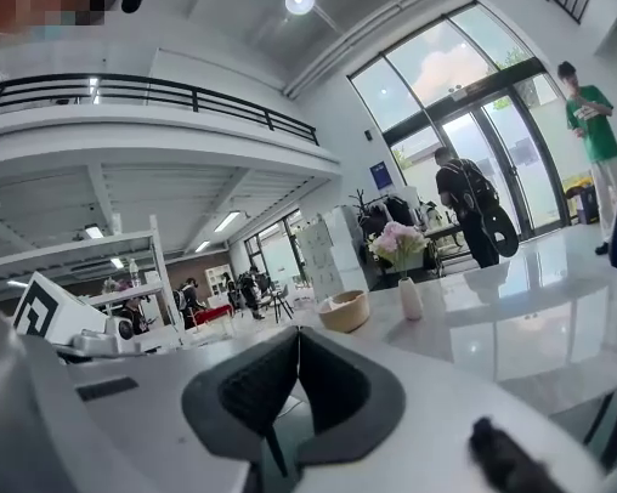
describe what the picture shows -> A wide-angle view past black gripper jaws over a shiny white table with flowers and a bowl, in a bright two-level room with people and tall glass doors.
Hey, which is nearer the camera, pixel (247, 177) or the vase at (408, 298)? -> vase at (408, 298)
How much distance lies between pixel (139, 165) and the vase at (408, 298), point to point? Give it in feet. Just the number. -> 9.8
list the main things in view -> gripper jaws, table, flowers in a vase, tan bowl, people, shelves, glass doors, railing
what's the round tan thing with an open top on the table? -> a bowl or basket
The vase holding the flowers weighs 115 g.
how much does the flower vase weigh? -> 115 g
